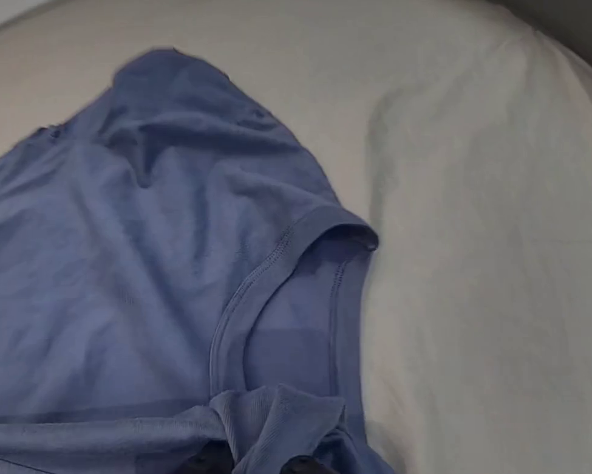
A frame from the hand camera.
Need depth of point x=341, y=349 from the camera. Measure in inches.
The depth of point x=341, y=349 is 6.7 in.
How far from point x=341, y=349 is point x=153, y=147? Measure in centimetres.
Straight-line distance, point x=153, y=147 to point x=341, y=349: 19.7 cm.
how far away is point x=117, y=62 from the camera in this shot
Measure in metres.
From the viewpoint of this photo, point x=117, y=62 is 0.392 m away.
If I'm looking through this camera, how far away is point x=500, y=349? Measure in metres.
Point x=500, y=349 is at a depth of 0.177 m.
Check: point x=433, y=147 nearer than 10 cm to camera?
no
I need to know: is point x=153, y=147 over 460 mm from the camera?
no
